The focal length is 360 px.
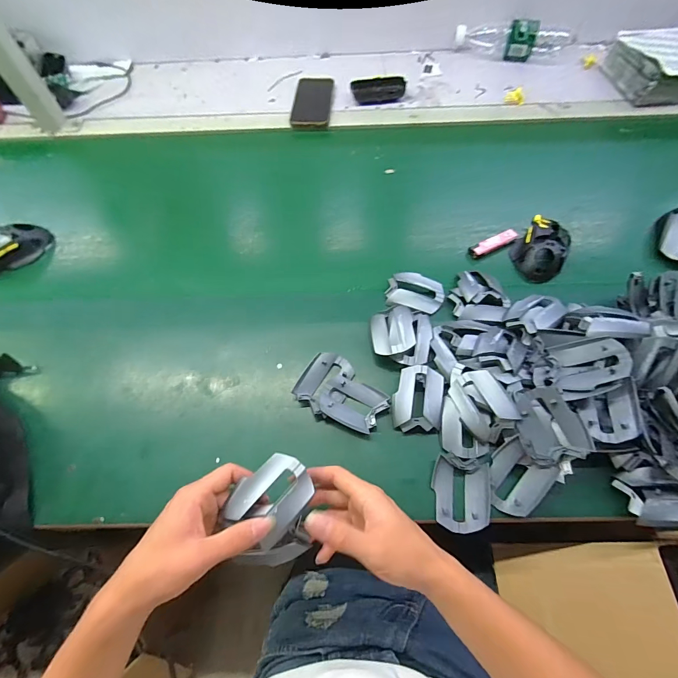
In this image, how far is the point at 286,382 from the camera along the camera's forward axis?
45.9 centimetres

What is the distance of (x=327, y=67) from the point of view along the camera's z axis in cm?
80.4

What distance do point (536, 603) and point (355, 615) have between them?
0.21m

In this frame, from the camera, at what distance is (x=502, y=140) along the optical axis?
2.205ft

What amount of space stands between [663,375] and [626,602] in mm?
250

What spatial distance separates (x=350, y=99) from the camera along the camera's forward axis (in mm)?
743

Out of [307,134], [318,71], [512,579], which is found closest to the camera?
[512,579]

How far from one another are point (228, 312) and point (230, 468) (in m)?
0.27

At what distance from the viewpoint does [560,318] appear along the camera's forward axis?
0.45m

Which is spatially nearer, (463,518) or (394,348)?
(463,518)

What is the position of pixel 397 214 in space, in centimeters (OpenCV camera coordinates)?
(10.2, -20.9, 62.3)

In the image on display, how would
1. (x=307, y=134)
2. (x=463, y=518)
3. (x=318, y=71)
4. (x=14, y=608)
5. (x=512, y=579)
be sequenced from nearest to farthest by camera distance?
1. (x=463, y=518)
2. (x=512, y=579)
3. (x=307, y=134)
4. (x=318, y=71)
5. (x=14, y=608)

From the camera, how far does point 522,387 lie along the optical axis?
15.96 inches

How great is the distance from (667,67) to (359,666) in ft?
3.33

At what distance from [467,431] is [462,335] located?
0.12m

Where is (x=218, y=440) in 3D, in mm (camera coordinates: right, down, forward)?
(-145, 125, 428)

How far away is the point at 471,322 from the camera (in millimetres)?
468

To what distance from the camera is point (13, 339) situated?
512mm

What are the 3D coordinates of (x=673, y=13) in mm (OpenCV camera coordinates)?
(666, -642, 738)

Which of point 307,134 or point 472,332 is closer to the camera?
point 472,332

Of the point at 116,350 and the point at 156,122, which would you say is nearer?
the point at 116,350

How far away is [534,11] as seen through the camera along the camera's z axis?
2.843 ft

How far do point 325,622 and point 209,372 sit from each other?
335 millimetres
